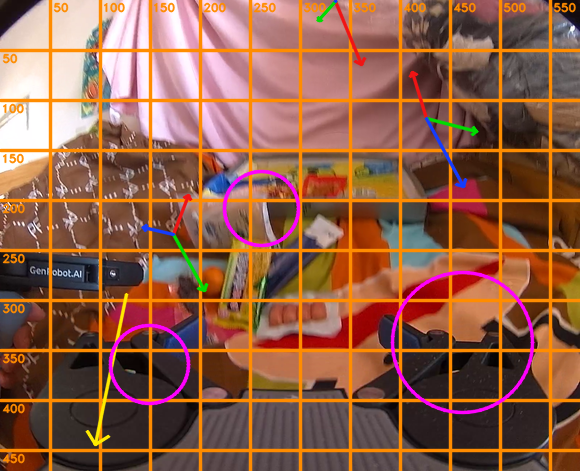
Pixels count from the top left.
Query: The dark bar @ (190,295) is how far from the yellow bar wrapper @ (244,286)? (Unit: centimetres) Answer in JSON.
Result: {"answer_cm": 7}
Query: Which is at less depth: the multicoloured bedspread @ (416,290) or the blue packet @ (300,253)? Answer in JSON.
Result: {"answer": "multicoloured bedspread"}
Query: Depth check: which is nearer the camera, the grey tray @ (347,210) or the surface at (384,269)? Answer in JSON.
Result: {"answer": "surface at (384,269)"}
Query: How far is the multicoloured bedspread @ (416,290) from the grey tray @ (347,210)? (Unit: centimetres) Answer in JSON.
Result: {"answer_cm": 16}
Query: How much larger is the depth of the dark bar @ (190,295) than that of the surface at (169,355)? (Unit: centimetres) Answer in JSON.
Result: {"answer_cm": 23}
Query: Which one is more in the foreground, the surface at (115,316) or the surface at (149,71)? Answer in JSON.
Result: {"answer": "surface at (115,316)"}
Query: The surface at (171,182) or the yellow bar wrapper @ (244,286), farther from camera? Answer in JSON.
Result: {"answer": "surface at (171,182)"}
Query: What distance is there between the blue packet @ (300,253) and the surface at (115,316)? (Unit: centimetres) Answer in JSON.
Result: {"answer_cm": 25}
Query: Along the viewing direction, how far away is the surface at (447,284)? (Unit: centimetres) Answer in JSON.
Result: {"answer_cm": 24}
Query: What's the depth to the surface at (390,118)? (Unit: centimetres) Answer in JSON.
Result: {"answer_cm": 53}
